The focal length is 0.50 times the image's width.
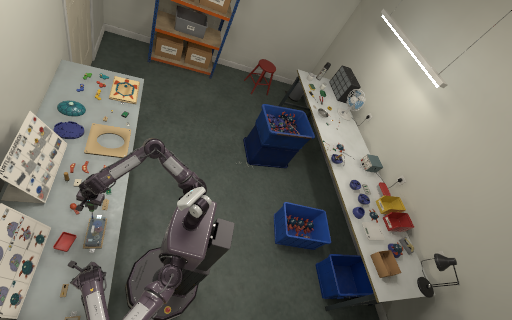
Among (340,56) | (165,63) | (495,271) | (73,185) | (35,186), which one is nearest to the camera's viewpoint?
(35,186)

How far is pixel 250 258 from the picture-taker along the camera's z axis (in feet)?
8.621

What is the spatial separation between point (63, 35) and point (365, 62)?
333.0 cm

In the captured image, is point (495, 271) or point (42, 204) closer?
point (42, 204)

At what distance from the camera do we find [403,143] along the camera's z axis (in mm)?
2872

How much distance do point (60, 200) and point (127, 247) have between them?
0.889m

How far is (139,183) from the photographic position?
8.515ft

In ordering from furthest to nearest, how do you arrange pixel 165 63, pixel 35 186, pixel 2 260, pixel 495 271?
pixel 165 63 → pixel 495 271 → pixel 35 186 → pixel 2 260

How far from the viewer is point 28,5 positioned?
1448mm

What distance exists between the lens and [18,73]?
1447 mm

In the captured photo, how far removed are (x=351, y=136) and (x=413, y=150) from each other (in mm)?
713

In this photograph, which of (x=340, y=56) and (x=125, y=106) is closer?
(x=125, y=106)

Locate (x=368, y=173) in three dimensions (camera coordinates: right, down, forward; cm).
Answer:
(126.3, 15.2, 297.1)

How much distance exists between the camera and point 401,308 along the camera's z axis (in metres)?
2.652

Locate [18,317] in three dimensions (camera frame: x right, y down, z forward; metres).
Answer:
(-1.055, 0.699, 1.175)

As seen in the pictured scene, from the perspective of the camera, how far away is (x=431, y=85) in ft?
8.771

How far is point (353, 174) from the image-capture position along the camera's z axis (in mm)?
2847

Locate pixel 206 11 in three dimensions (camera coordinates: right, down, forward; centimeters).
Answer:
(-59.5, -178.4, 317.8)

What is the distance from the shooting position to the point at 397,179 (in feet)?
9.417

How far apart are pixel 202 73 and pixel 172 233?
3.296 m

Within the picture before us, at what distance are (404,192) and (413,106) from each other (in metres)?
0.921

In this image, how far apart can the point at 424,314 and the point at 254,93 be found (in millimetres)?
3446

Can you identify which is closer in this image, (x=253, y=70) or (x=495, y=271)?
(x=495, y=271)
